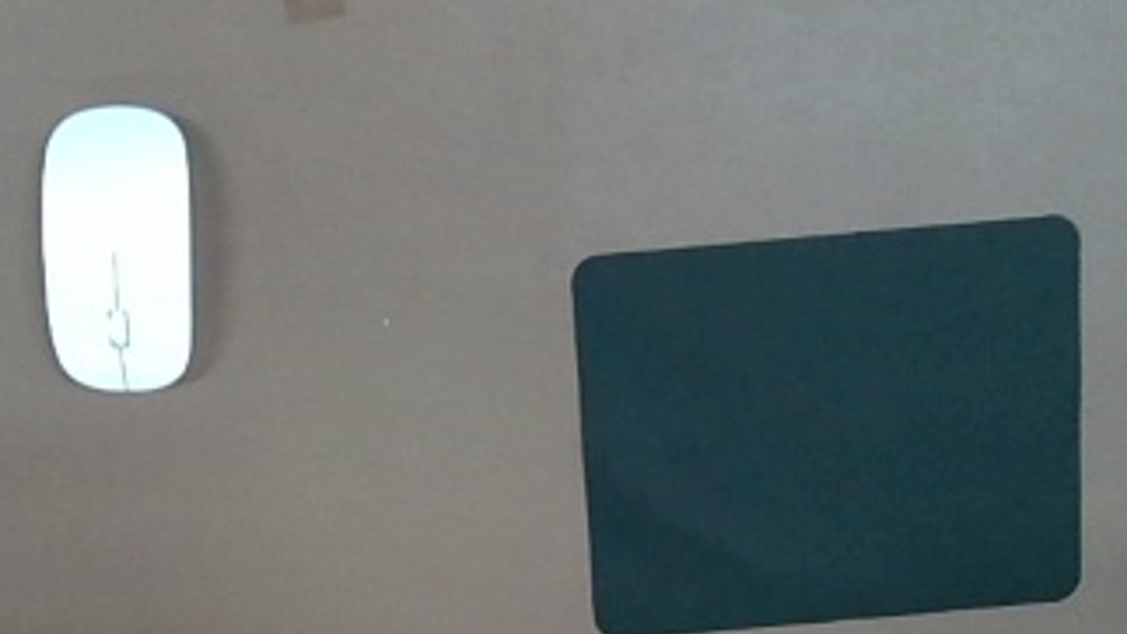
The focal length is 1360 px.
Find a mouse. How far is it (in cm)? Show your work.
Pixel: (113, 166)
Endpoints: (117, 106), (117, 390)
Apparent size = 390 - 106 = 284 px
Actual size ≈ 11.1 cm
Depth = focal length * actual size / apparent size = 1360 * 11.1 / 284 = 53.2 cm
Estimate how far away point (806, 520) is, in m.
0.566
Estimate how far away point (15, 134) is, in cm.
54.0
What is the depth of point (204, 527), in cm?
56.8
